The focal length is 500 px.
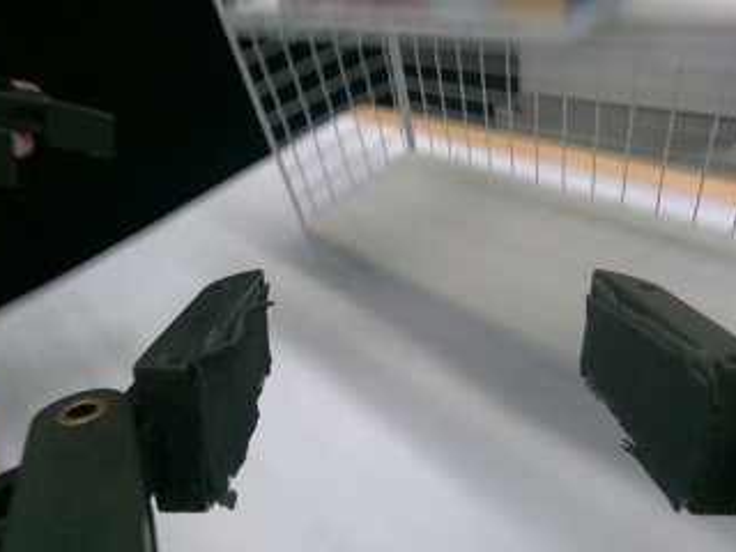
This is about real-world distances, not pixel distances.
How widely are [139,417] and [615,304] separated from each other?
7.7 centimetres

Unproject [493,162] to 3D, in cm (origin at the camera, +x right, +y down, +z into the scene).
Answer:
(12.0, -10.8, 47.2)

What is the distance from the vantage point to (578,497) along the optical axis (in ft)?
0.772

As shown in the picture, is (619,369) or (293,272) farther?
(293,272)

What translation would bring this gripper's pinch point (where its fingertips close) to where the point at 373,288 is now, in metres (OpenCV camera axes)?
(-0.008, 0.003, 0.270)

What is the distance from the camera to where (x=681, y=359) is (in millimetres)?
69

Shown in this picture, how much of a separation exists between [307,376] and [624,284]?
0.269 meters

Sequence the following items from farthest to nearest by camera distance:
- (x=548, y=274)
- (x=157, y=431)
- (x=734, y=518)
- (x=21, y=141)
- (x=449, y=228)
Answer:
1. (x=449, y=228)
2. (x=548, y=274)
3. (x=21, y=141)
4. (x=734, y=518)
5. (x=157, y=431)

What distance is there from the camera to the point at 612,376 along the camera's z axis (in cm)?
8.7

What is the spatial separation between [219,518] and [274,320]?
14.7 cm

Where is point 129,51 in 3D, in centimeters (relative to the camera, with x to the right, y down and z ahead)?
(-37.4, -35.4, 79.5)

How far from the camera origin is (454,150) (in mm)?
504

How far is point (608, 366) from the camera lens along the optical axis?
0.088 meters

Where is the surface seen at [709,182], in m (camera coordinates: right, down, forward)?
(0.268, -0.073, 0.382)

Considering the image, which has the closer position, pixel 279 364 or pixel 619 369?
pixel 619 369

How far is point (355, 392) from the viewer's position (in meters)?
0.315

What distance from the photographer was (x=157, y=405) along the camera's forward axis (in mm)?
67

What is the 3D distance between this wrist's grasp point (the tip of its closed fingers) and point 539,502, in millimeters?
178

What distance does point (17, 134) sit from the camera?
28.2 cm

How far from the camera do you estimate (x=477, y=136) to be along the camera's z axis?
0.515m

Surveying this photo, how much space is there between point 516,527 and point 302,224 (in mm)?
317

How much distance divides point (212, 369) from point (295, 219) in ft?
1.367

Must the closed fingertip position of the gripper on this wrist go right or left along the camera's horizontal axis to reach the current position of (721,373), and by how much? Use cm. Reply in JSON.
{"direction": "right", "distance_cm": 3.3}

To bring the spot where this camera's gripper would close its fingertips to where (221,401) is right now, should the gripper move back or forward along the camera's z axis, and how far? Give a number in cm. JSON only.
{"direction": "back", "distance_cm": 3.8}

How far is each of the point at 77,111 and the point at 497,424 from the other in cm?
28.3

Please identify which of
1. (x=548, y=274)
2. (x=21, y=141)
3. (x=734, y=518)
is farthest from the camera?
(x=548, y=274)
